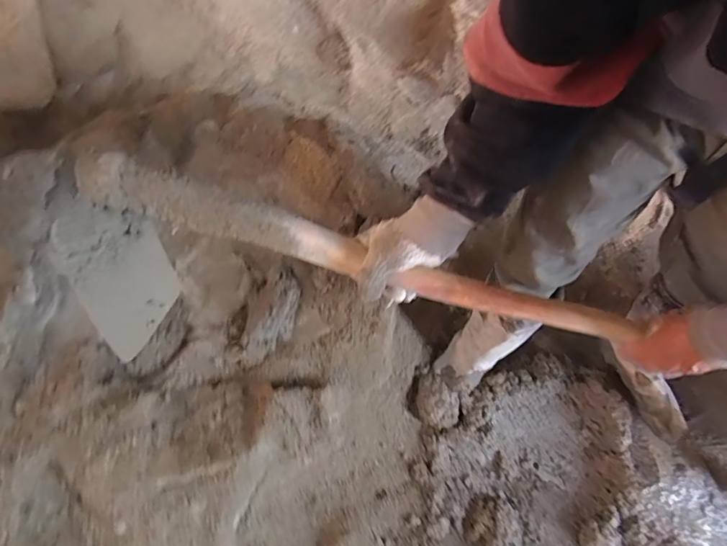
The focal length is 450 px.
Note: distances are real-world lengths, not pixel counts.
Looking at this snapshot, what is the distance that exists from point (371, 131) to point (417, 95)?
217 millimetres

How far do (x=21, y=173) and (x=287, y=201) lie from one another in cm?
62.2

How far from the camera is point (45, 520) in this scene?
33.06 inches

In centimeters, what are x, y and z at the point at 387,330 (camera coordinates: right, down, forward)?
(5.1, 12.2, 95.4)

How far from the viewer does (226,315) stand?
3.215 ft

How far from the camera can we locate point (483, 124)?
42.6cm

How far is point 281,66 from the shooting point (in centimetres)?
154.7

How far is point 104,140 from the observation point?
1161 mm

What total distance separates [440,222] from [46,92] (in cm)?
142.6

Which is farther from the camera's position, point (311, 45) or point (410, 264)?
point (311, 45)

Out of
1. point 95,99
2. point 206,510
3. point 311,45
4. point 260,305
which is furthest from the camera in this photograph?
point 311,45

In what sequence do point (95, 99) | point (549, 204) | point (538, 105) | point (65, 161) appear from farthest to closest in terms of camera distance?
point (95, 99)
point (65, 161)
point (549, 204)
point (538, 105)

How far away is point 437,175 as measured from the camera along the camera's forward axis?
1.546 feet

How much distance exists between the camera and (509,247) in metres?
0.684

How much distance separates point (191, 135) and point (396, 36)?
0.782m

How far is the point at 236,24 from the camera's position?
1.522m

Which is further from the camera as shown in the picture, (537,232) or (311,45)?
(311,45)

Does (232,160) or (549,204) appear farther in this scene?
(232,160)

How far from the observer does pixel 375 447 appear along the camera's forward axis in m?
0.937

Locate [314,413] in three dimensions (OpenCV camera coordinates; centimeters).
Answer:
(-9.1, 26.3, 85.3)

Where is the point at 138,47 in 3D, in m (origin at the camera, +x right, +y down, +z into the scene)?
(-0.728, -0.731, 1.471)

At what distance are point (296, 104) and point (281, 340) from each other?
2.774 feet

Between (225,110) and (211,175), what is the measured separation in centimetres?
20.0
